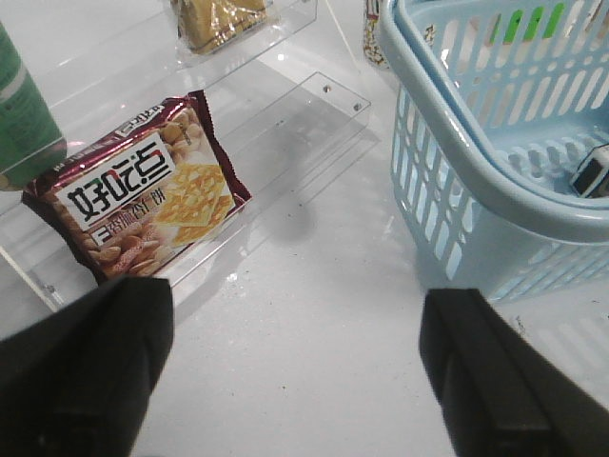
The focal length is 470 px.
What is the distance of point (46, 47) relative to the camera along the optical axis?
59.9 centimetres

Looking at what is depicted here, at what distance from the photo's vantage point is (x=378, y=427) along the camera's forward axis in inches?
13.37

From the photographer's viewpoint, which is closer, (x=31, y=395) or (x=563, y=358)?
(x=31, y=395)

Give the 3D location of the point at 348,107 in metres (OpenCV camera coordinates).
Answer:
(0.050, -0.116, 0.538)

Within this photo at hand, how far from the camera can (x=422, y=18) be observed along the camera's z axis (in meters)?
0.36

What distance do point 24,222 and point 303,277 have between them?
0.27 metres

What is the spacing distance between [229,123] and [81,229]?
0.23 meters

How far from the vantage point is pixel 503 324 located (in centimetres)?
9.4

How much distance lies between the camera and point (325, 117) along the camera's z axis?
1.735ft

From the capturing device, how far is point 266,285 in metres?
0.41

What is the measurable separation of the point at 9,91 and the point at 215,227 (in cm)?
18.5

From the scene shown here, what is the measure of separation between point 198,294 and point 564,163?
0.38m

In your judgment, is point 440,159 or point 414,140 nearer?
point 440,159

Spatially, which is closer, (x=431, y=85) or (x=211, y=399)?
(x=431, y=85)

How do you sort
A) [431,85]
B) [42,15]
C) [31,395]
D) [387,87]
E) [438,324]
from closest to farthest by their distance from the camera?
1. [31,395]
2. [438,324]
3. [431,85]
4. [387,87]
5. [42,15]

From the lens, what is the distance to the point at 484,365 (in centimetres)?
8.2

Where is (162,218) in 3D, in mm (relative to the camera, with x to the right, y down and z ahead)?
(-112, 9, 368)

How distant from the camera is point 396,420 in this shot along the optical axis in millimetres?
343

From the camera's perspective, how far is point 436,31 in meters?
0.37

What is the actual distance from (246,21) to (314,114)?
0.14m

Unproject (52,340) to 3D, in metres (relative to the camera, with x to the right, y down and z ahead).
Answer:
(-0.042, 0.022, 0.078)

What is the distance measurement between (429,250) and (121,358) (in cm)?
35.0

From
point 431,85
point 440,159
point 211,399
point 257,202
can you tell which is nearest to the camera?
point 431,85
